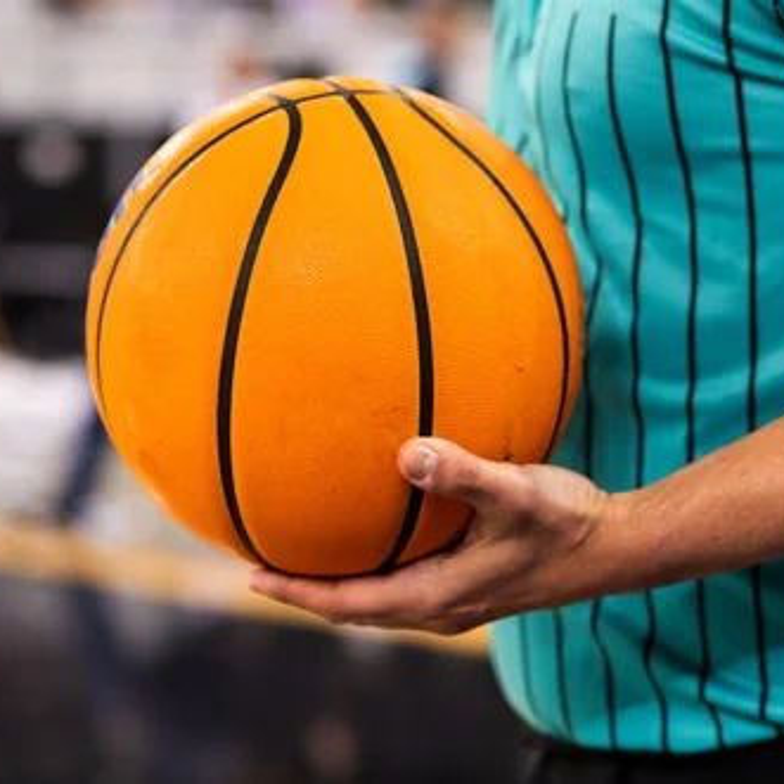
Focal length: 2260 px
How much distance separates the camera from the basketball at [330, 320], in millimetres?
1057
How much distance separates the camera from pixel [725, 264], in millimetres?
1110
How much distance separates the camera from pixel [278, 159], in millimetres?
1095
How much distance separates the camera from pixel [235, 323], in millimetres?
1065
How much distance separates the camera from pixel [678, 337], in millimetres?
1129
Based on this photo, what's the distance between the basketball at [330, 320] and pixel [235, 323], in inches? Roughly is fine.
2
